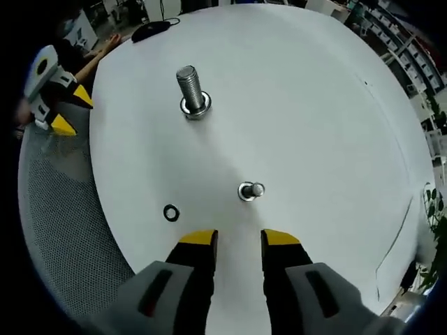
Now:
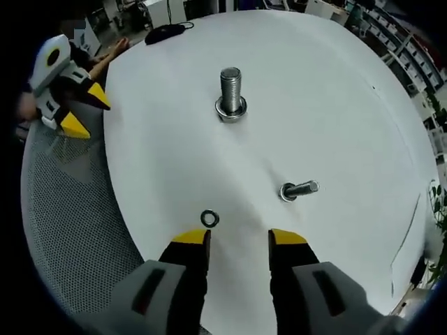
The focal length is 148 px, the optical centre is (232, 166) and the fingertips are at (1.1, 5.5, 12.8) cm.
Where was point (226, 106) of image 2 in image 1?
[190, 104]
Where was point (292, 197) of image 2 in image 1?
[248, 197]
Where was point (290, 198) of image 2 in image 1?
[247, 198]
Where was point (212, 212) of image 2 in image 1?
[174, 206]
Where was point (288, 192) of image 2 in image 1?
[245, 191]
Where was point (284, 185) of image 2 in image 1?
[243, 184]
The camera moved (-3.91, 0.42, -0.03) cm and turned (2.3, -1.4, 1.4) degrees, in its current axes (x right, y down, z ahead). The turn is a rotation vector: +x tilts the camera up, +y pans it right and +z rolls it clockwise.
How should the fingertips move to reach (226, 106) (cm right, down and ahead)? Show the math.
Same point in image 1: (190, 104)
Lens distortion: too large to triangulate
Depth by eye ≈ 15.3 cm
Right of the camera ≈ -0.7 cm
Down from the camera ≈ -6.6 cm
From the fingertips = (right, down, depth) - fingertips = (-0.7, -6.6, 15.3) - (1.1, 5.5, 12.8) = (-1.8, -12.1, 2.5) cm
Between the fingers? no
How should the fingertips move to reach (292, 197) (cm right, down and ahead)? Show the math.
Same point in image 1: (248, 197)
Lens distortion: too large to triangulate
Depth by eye ≈ 14.2 cm
Right of the camera ≈ 6.3 cm
Down from the camera ≈ 3.3 cm
From the fingertips = (right, down, depth) - fingertips = (6.3, 3.3, 14.2) - (1.1, 5.5, 12.8) = (5.2, -2.2, 1.4) cm
Between the fingers? no
